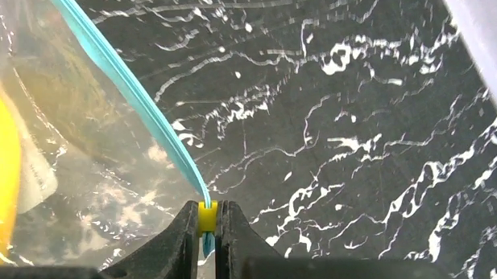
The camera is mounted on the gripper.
My fingers vs the bag seen at [64, 136]: how far apart, left to right?
left: 4.4 in
How far ahead of the fingertips, in the direction they point, is the bag seen at [64, 136]?
approximately 4.0 in
